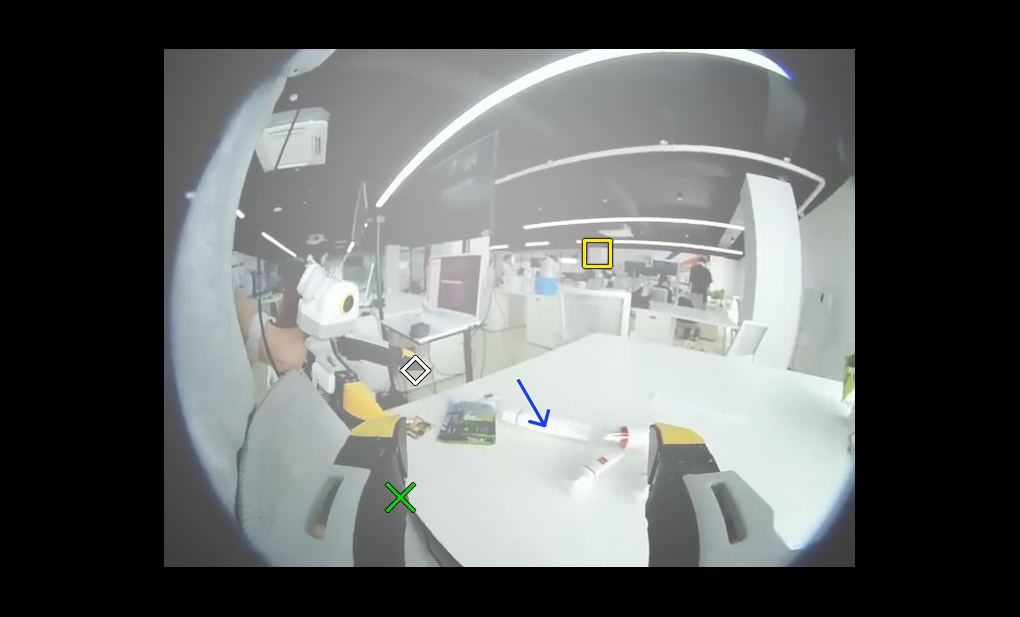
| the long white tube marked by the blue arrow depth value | 42 cm |
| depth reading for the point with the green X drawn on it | 5 cm |
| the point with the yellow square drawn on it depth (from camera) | 541 cm |
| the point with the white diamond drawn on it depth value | 29 cm |
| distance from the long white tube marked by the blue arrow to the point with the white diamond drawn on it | 27 cm |
